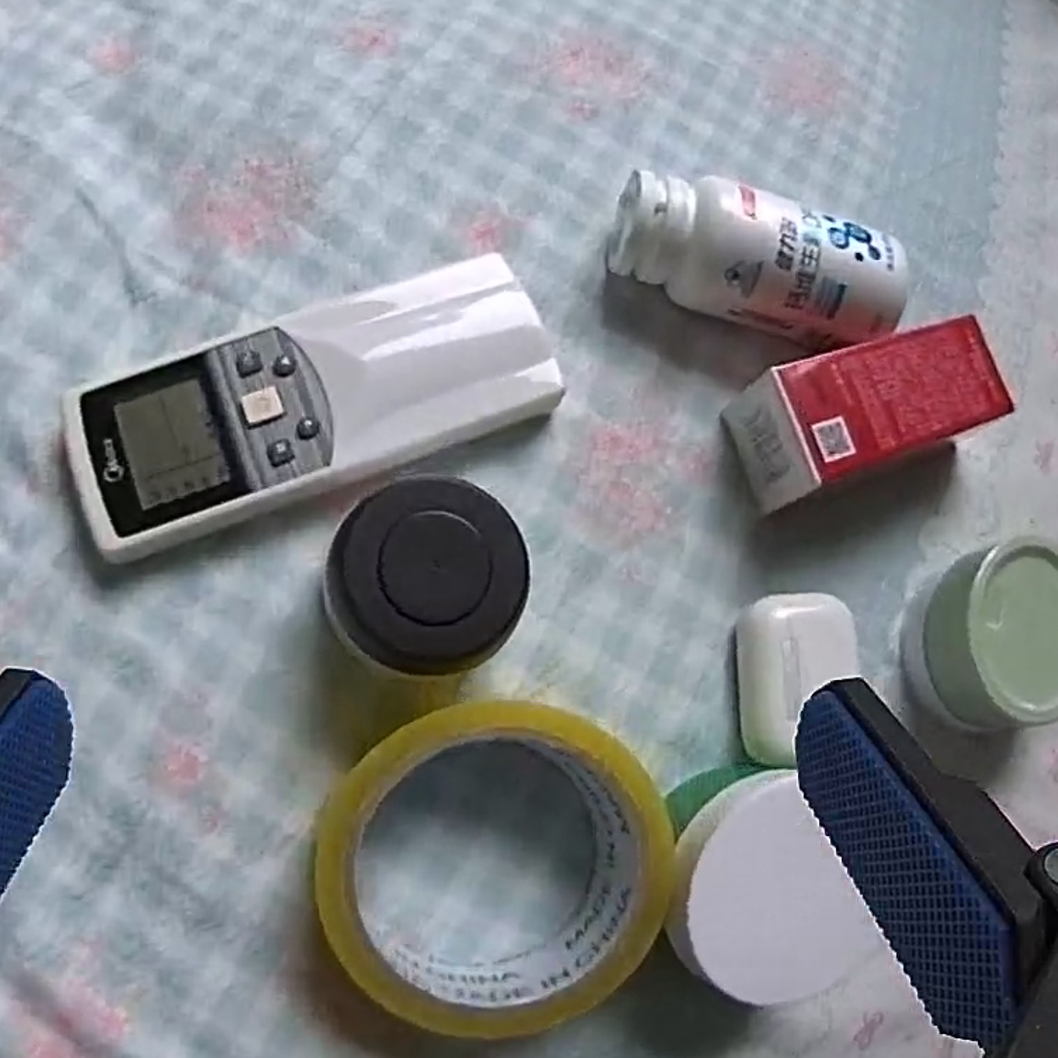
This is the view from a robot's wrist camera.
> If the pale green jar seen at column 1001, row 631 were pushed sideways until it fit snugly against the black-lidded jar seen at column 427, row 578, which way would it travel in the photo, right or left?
left
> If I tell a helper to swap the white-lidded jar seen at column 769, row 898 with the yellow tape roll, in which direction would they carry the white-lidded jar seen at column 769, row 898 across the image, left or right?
left
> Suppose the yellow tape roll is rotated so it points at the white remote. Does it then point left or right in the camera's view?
left
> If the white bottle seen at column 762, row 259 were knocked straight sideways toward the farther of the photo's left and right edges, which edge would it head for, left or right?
left
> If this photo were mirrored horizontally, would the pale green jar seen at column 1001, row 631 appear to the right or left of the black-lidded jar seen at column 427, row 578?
left
